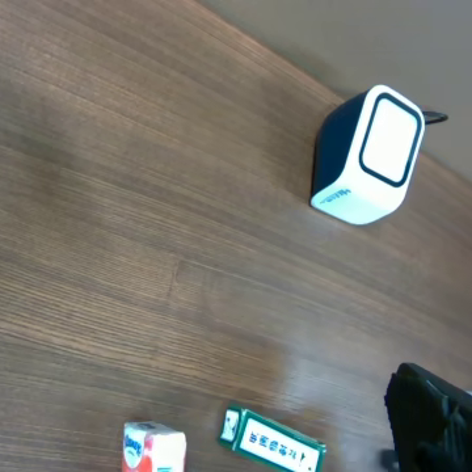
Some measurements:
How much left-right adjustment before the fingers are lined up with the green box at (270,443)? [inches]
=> Right by 2.9in.
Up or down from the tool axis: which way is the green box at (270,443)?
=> Down.
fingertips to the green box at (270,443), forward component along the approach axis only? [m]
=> About 0.163m.
